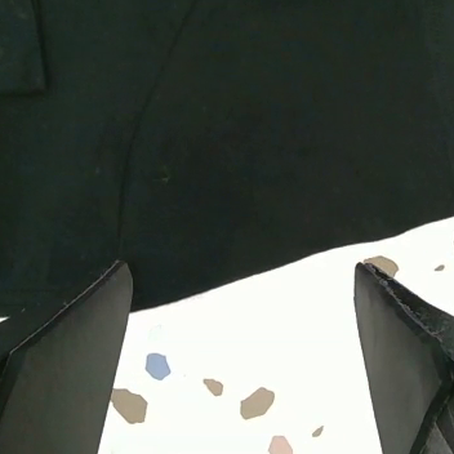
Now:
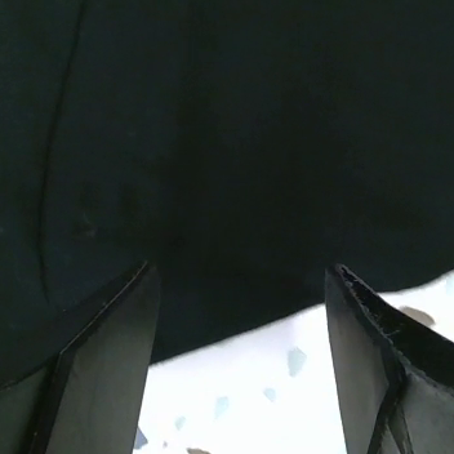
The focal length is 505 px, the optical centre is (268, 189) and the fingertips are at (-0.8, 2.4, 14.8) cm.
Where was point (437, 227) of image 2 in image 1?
[403, 195]
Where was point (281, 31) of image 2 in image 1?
[316, 51]
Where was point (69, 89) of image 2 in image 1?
[165, 71]
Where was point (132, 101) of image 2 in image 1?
[209, 85]
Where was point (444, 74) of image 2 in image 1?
[413, 89]
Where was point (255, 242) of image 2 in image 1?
[283, 199]
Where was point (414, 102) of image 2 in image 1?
[394, 107]
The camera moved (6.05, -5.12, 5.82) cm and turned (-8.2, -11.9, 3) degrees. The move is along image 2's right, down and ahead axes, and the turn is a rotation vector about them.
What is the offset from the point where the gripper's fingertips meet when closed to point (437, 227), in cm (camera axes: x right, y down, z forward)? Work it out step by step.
In image 1: (403, 195)
Lens distortion: small
With the camera's turn undone = (403, 195) rotated by (8.2, 11.9, -3) degrees = (524, 109)
Parallax in y = 109 - 227 = -118 px
Pixels from centre = 109 - 189 = -80 px
Depth = (focal length * move down - pixels from centre * move ahead) / parallax = (505 * (-5.12) - (-80) * 5.82) / (-118) = (-2585.6 - (-465.6)) / (-118) = -2120 / (-118) = 18.0 cm
Right of the camera = (x - centre x) * depth / focal length = (437 - 268) * 18.0 / 505 = 6.0 cm
Down from the camera = (y - centre y) * depth / focal length = (227 - 189) * 18.0 / 505 = 1.4 cm
Offset = (right, down, depth) - fingertips = (6.0, 1.4, 18.0) - (-0.8, 2.4, 14.8) = (6.8, -1.0, 3.2) cm
If I closed now, would that point be between the fingertips? no
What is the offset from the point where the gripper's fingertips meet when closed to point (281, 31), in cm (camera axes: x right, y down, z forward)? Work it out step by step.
In image 1: (316, 51)
Lens distortion: small
With the camera's turn undone = (316, 51) rotated by (8.2, 11.9, -3) degrees = (421, -44)
Parallax in x = 421 - 281 = 140 px
Pixels from centre = 421 - 268 = 153 px
Depth = (focal length * move right - pixels from centre * move ahead) / parallax = (505 * 6.05 - 153 * 5.82) / 140 = (3055.25 - 890.46) / 140 = 2164.79 / 140 = 15.5 cm
Right of the camera = (x - centre x) * depth / focal length = (281 - 268) * 15.5 / 505 = 0.4 cm
Down from the camera = (y - centre y) * depth / focal length = (31 - 189) * 15.5 / 505 = -4.8 cm
Offset = (right, down, depth) - fingertips = (0.4, -4.8, 15.5) - (-0.8, 2.4, 14.8) = (1.2, -7.2, 0.7) cm
If I closed now, would that point be between the fingertips? no
